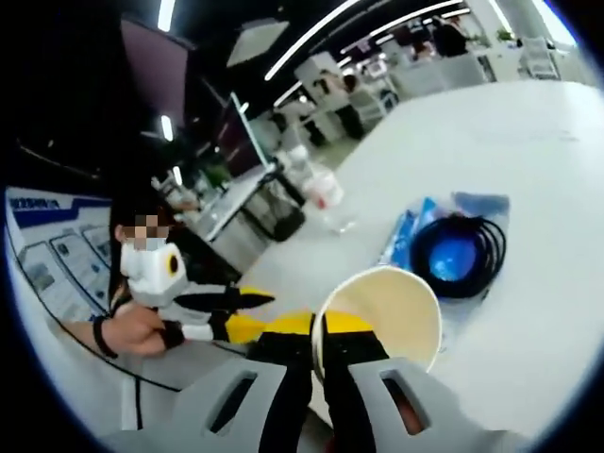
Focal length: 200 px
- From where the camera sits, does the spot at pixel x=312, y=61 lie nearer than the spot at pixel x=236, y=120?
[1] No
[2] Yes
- 1
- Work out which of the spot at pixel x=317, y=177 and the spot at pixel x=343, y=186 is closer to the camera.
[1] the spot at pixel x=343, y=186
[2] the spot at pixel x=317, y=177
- 2
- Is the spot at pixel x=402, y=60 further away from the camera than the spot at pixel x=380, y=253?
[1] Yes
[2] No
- 1
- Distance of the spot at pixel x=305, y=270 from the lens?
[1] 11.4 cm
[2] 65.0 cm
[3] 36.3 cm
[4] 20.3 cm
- 3
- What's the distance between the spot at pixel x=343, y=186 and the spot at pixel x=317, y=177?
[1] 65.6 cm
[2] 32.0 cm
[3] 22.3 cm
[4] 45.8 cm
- 3
